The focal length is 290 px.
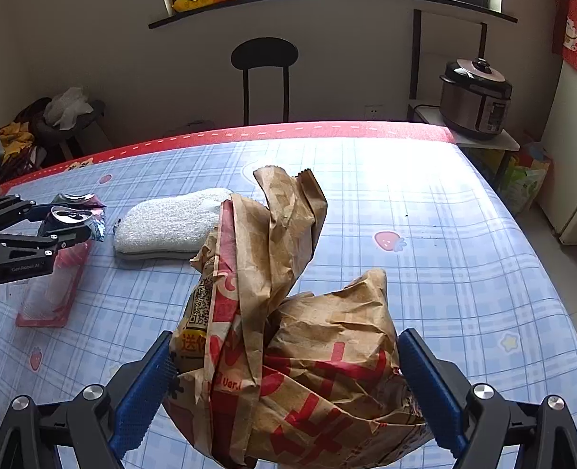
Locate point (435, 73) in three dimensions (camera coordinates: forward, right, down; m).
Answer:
(1.033, 0.649, -0.724)

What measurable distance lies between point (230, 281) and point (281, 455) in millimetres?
66

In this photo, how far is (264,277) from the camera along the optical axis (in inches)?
4.06

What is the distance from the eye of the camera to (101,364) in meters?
0.211

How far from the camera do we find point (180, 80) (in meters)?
1.050

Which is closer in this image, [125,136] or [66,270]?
[66,270]

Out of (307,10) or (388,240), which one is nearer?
(388,240)

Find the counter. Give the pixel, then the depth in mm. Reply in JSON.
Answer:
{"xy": [455, 244], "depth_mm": 248}

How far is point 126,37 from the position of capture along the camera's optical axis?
859mm

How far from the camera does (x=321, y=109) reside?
1212 mm

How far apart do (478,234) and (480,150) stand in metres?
1.219

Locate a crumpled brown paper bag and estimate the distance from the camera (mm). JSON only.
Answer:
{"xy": [298, 353], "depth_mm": 95}

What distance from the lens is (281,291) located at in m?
0.105

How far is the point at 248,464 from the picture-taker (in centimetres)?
8.4

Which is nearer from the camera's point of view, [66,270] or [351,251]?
[351,251]

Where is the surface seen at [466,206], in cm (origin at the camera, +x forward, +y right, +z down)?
(27.2, 19.2, -3.2)

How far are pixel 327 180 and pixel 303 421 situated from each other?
0.281m

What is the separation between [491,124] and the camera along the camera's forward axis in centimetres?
79.5

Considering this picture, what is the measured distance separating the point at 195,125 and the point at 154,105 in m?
0.219
